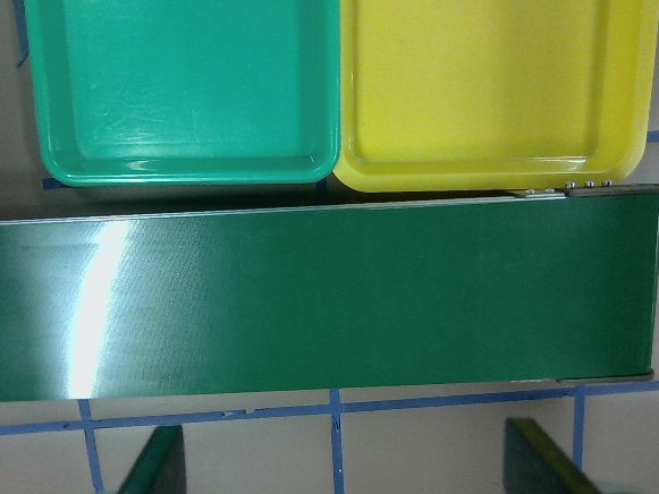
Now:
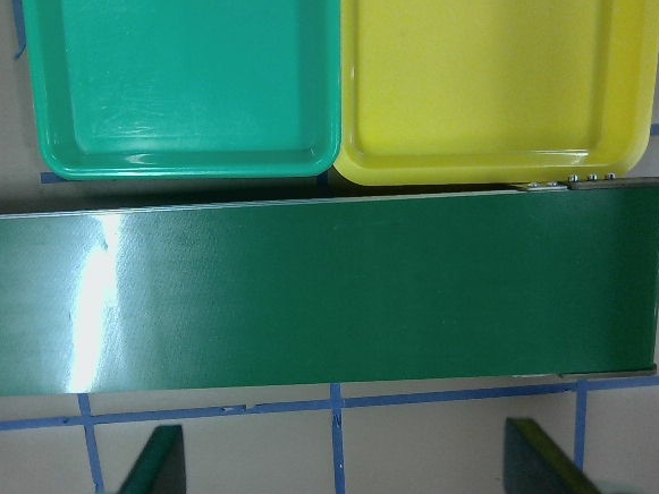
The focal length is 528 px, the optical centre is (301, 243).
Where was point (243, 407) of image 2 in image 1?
[243, 412]
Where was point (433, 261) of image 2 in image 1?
[432, 267]
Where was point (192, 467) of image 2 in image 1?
[192, 471]
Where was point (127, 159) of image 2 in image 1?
[128, 165]
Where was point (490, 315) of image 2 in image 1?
[488, 321]
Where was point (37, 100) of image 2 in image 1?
[39, 107]
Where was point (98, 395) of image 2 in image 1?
[99, 401]
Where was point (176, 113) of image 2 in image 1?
[177, 120]
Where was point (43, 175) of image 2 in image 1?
[45, 181]
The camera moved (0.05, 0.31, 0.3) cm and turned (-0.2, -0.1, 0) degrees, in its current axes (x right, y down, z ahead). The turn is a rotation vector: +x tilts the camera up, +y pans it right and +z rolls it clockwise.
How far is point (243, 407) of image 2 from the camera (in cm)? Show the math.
Same point in image 1: (243, 412)
Lens distortion: small
Corrected for the turn = (243, 412) rotated by (0.2, 0.1, 0) degrees = (244, 410)
Parallax in y = 410 - 407 = 3 px, too small to triangulate
Depth by eye ~ 51.2 cm
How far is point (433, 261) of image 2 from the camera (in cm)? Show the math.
Same point in image 1: (432, 267)
Lens distortion: small
Corrected for the turn = (432, 267) rotated by (0.2, 0.1, 0) degrees = (433, 265)
Parallax in y = 265 - 261 = 4 px, too small to triangulate
Depth by eye ~ 41.2 cm
